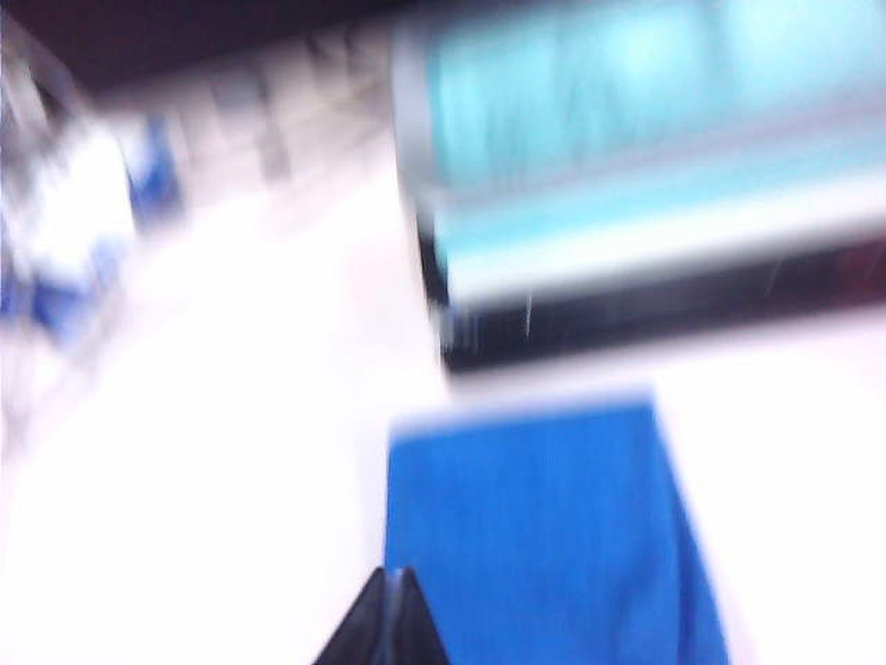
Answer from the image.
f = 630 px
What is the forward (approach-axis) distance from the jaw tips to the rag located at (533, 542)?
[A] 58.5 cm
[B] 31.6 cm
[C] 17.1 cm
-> [C]
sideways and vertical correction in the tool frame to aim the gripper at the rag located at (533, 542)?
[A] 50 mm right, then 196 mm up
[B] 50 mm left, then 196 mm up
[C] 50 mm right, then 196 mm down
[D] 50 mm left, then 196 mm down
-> [C]
